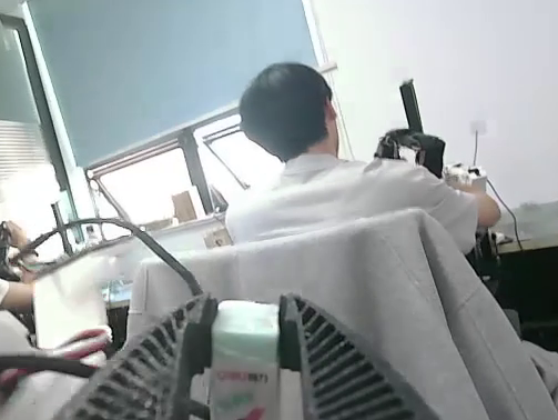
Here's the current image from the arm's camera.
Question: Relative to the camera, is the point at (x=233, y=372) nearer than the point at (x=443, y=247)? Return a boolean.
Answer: true

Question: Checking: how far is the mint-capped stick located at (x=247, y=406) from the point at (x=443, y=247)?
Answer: 446 millimetres

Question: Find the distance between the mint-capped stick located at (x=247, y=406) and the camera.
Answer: 127 millimetres

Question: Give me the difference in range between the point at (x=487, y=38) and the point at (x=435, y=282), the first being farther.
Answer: 1164 millimetres

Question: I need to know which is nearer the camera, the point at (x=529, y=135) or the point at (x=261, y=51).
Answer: the point at (x=529, y=135)

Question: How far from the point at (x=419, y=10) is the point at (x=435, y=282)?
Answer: 1534 millimetres

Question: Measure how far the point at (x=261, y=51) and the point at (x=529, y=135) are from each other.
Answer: 1186 millimetres

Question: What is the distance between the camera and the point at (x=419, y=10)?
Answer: 1807 millimetres

